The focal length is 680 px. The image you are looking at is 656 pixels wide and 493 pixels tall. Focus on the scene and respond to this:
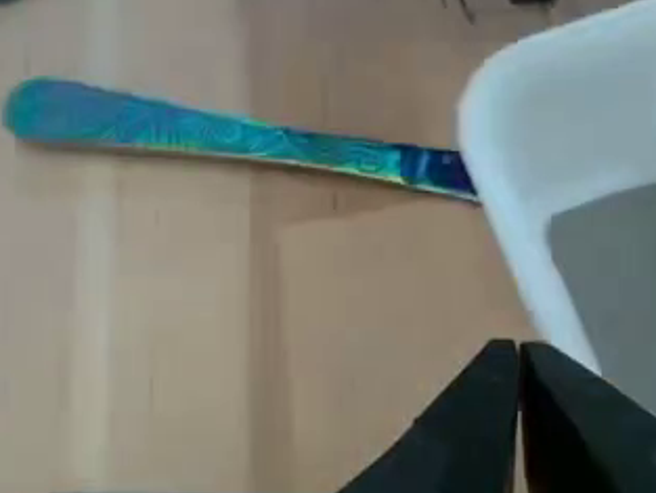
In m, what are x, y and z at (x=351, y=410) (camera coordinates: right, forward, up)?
(0.006, 0.162, -0.039)

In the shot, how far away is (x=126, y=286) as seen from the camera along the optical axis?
0.19 m

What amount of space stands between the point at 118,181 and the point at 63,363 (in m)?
0.05

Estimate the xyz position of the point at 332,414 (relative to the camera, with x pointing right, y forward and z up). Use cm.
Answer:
(0.1, 16.3, -4.0)

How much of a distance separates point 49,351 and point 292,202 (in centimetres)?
7.2

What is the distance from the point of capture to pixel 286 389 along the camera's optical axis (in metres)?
0.17

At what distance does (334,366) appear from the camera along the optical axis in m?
0.17

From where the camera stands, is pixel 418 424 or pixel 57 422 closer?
pixel 418 424

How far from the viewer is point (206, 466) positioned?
0.17 m

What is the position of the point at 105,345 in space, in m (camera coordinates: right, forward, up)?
(-0.055, 0.184, -0.025)

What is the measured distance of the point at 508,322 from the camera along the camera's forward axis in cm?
16.1

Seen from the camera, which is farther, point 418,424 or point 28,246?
point 28,246

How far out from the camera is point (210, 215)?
0.627 ft

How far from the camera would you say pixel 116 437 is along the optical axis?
0.17 meters

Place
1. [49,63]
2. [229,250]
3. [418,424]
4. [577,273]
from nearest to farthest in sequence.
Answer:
[418,424], [577,273], [229,250], [49,63]

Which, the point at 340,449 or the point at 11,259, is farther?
the point at 11,259

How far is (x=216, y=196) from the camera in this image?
19.3 centimetres

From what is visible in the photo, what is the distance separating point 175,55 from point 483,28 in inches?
3.62

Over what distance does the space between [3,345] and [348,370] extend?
90 millimetres

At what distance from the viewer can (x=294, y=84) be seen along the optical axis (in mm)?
201

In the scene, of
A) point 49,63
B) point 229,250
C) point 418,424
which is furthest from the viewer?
point 49,63

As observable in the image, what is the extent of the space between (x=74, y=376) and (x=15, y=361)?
1.7 cm
